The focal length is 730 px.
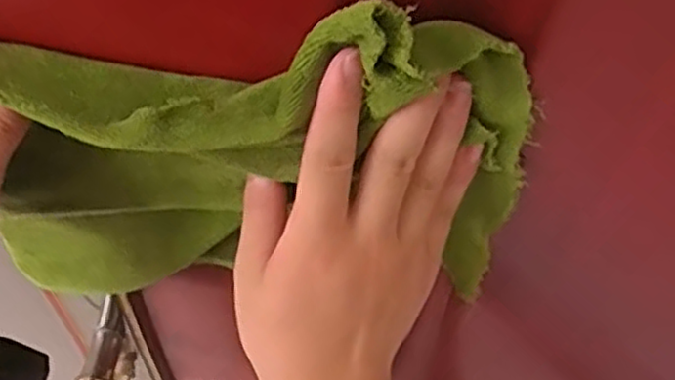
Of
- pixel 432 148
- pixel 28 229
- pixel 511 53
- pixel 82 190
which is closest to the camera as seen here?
pixel 511 53

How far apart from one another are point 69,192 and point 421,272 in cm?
18.0

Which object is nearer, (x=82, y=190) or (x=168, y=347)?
(x=82, y=190)

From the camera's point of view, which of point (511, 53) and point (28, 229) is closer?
point (511, 53)

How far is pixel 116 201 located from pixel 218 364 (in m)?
0.22

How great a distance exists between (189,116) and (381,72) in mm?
77

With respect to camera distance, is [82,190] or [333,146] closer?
[333,146]

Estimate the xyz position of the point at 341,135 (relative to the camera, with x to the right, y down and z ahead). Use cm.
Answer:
(0.1, -2.1, 27.8)

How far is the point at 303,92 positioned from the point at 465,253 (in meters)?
0.13

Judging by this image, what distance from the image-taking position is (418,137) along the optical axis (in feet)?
0.93

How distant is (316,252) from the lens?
0.965 feet

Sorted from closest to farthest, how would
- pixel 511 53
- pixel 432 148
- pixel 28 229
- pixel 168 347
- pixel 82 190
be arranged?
1. pixel 511 53
2. pixel 432 148
3. pixel 82 190
4. pixel 28 229
5. pixel 168 347

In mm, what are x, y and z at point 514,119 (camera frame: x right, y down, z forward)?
(69, -27, 293)

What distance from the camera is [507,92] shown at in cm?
28.5

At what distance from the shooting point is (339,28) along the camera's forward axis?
0.835ft

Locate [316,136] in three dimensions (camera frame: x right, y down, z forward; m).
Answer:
(-0.008, -0.020, 0.281)

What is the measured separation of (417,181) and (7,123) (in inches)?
6.75

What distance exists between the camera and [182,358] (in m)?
0.52

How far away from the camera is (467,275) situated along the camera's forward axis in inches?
14.13

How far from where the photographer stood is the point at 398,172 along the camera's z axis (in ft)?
0.95

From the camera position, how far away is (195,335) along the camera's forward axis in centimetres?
51.6

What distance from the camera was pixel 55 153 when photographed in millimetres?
344

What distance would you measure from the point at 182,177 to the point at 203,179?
0.40 inches
